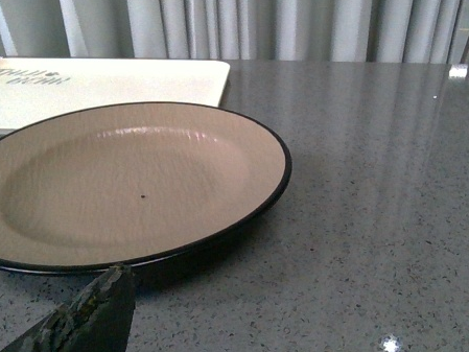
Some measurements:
Distance from the claw tips to the plate seen at 91,189 is estimated at 24 centimetres.
